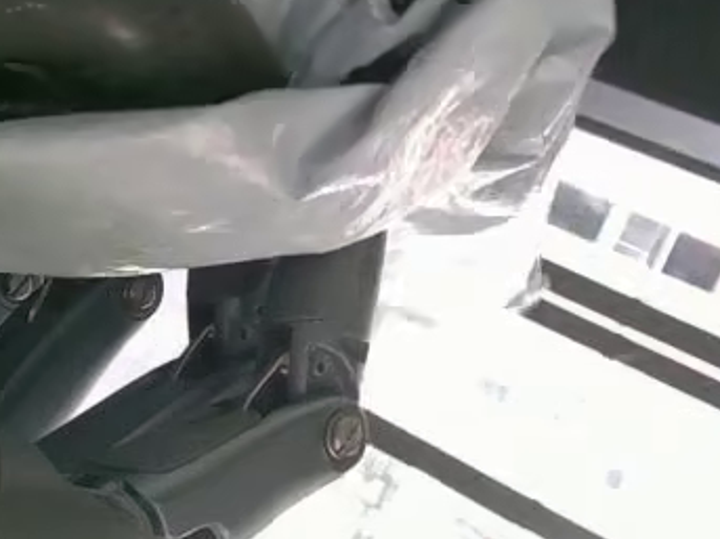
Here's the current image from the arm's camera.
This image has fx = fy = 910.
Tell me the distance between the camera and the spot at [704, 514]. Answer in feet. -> 5.6
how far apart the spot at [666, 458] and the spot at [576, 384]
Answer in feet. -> 0.7
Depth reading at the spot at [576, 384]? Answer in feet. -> 6.0
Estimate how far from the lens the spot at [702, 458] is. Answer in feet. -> 5.7
